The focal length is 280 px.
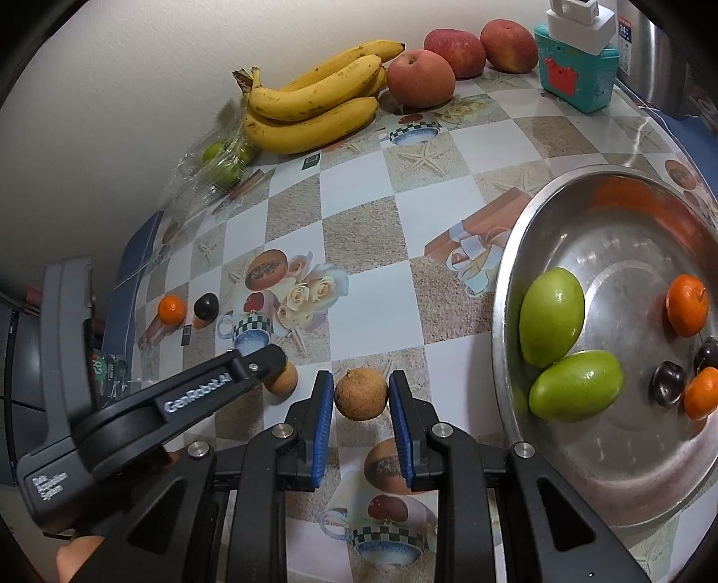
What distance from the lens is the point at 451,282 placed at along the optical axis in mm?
170

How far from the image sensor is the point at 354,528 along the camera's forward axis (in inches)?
5.60

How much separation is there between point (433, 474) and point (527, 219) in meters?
0.137

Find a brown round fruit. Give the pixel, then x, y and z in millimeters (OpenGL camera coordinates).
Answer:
(361, 393), at (2, -37, -114)

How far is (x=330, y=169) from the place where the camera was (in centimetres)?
24.5

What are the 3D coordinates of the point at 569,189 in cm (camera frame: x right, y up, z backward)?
(13.3, 7.4, -12.2)

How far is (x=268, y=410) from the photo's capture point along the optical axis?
200 mm

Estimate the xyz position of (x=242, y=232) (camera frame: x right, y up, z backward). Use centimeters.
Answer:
(-12.6, 8.3, -27.6)

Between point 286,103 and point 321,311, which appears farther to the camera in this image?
point 286,103

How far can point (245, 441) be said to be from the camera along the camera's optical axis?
0.656 feet

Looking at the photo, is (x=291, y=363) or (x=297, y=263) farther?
(x=297, y=263)

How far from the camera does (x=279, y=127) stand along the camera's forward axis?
10.21 inches

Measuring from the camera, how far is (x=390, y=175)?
214 mm

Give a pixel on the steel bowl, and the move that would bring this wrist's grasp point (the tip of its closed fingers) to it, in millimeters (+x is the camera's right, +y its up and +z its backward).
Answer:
(515, 268), offset (82, 57, 2)

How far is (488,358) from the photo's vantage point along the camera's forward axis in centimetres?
14.8

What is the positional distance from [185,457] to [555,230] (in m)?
0.211

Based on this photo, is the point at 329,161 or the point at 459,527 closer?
the point at 459,527

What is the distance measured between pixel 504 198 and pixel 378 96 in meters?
0.219

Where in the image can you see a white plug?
(582, 30)

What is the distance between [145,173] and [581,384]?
68.1cm
